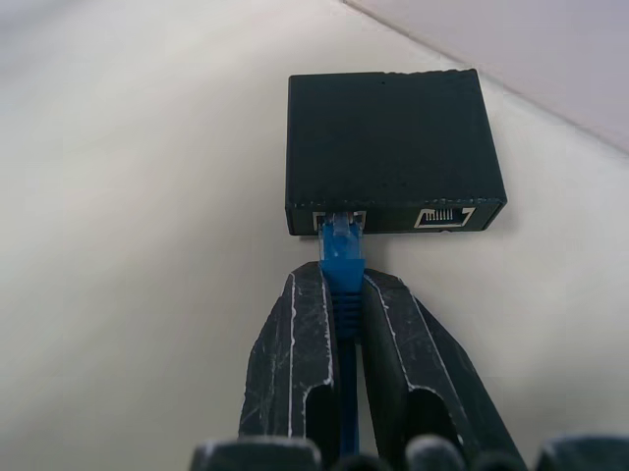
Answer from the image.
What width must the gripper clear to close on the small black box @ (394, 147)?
2.2 in
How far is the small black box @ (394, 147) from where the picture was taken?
4.1 in
